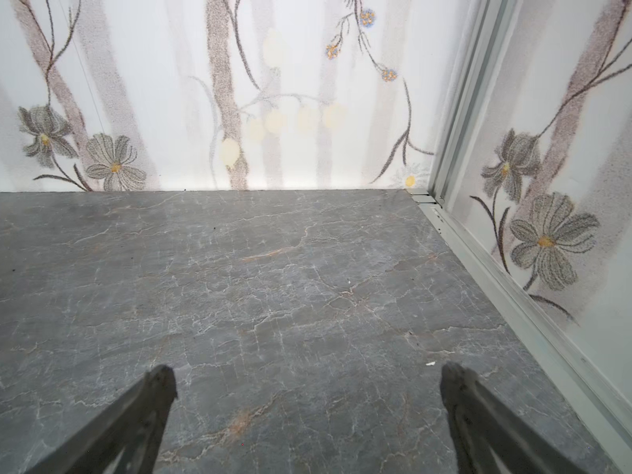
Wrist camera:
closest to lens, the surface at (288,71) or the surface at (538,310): The surface at (538,310)
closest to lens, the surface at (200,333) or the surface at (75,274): The surface at (200,333)
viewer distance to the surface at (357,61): 421 millimeters
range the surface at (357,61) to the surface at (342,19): 58 millimeters
